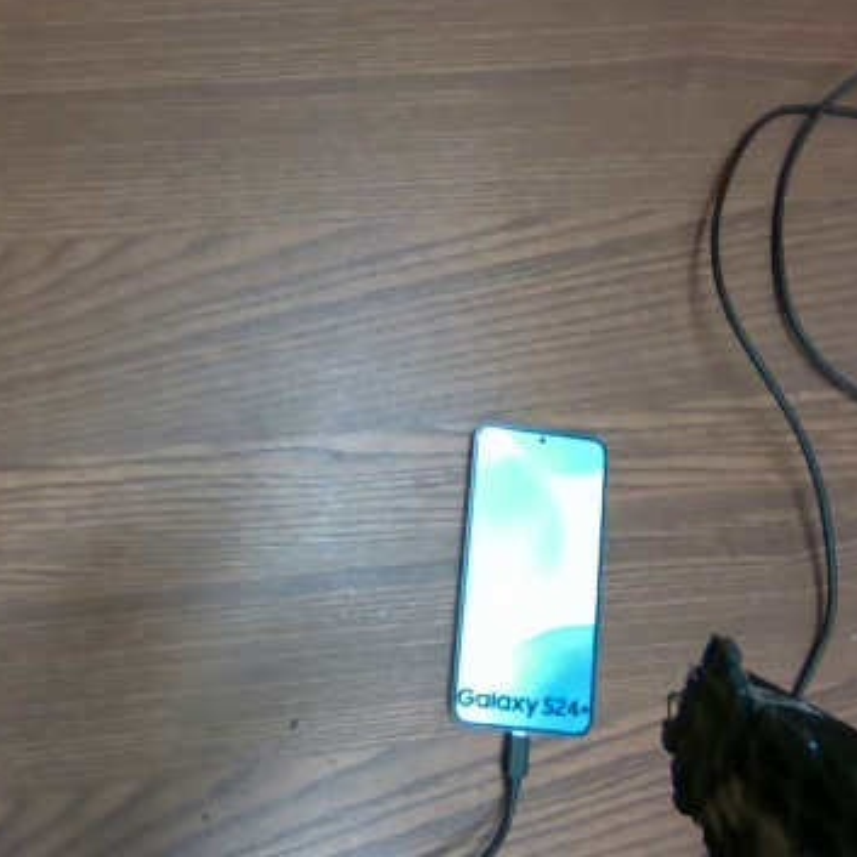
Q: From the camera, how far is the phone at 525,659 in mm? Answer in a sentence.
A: The camera sees the phone at 525,659 at a depth of 413 millimeters.
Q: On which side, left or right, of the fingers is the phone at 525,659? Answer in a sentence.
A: In the photo, the phone at 525,659 is found to the right of the gripper.
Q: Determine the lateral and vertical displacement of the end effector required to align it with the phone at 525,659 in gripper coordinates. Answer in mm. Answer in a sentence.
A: To center the phone at 525,659 on the tool axis, the gripper moves 108 millimeters right and 221 millimeters down.
